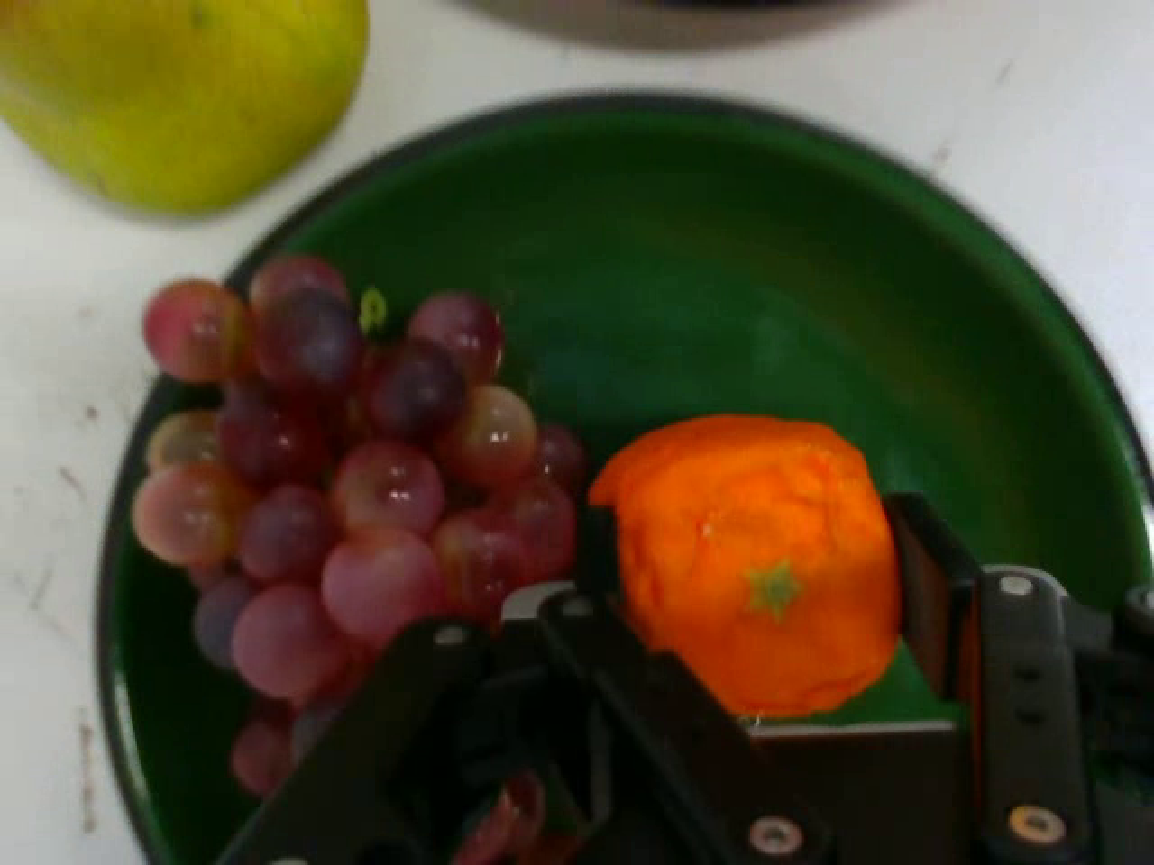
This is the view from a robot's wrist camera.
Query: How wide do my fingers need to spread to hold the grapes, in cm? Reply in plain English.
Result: It measures about 2.0cm.
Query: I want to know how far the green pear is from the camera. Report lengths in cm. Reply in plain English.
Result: Somewhere near 21.1cm.
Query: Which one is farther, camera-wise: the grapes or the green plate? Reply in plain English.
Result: Probably the green plate.
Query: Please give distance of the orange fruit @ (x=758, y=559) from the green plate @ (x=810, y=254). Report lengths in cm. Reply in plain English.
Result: I get 8.5cm.
